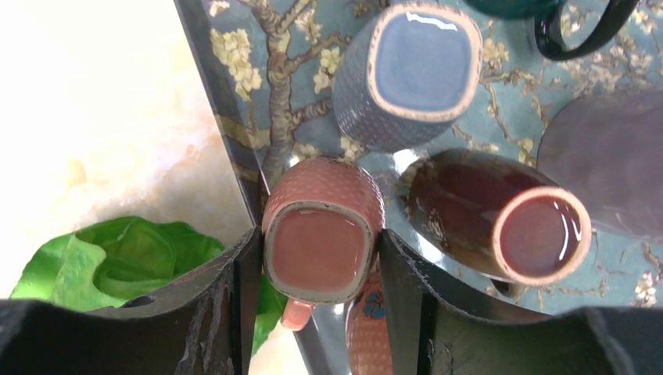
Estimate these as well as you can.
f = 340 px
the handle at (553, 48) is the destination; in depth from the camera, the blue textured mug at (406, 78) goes farther
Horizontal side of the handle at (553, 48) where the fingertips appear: left
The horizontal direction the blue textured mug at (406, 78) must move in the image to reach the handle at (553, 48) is right.
